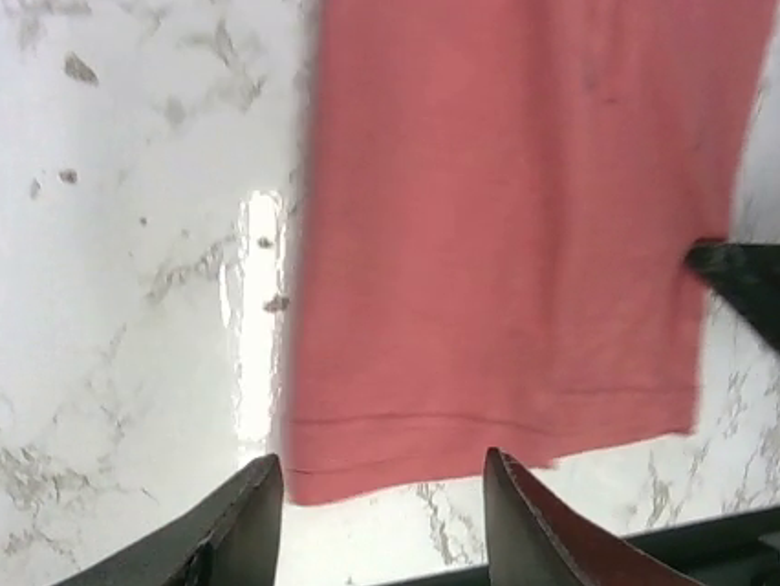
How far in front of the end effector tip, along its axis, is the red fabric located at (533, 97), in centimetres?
20.5 cm
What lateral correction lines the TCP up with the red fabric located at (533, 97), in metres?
right: 0.064 m
